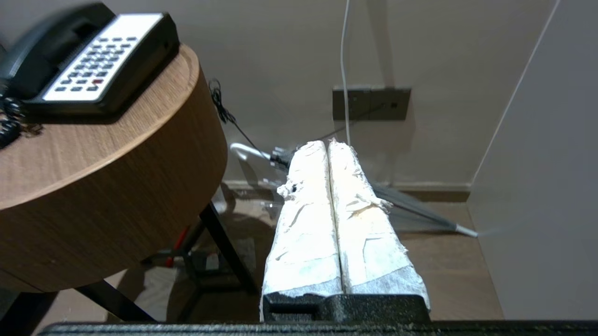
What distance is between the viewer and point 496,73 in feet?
1.997

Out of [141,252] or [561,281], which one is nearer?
[141,252]

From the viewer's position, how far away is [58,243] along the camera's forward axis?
0.309 m

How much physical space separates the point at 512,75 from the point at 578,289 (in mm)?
399

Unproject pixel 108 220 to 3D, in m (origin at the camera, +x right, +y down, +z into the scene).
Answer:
(-0.199, 0.050, 0.319)

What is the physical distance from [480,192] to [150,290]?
898 millimetres

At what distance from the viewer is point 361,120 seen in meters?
0.734

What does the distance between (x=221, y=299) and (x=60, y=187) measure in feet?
1.852

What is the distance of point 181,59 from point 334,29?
0.947ft

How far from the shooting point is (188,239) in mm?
851

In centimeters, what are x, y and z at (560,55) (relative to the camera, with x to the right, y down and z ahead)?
(43.3, -19.6, 50.3)

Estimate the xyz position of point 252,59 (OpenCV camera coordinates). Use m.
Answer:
(-0.099, -0.237, 0.639)

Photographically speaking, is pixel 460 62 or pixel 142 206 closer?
pixel 142 206

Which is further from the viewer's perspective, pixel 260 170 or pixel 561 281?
pixel 260 170

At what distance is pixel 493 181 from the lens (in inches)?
28.60

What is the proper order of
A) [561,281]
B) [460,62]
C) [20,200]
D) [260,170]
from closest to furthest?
[20,200] < [561,281] < [460,62] < [260,170]

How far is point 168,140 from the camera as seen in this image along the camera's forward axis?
1.116ft

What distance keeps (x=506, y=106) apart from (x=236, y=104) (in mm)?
609

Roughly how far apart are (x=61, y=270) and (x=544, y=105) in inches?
30.08

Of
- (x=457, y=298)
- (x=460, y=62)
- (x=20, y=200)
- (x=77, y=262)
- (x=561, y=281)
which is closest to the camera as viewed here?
(x=20, y=200)

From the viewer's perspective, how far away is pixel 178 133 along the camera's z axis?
13.88 inches

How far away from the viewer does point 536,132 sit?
0.566 metres

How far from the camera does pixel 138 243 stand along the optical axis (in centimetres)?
35.9
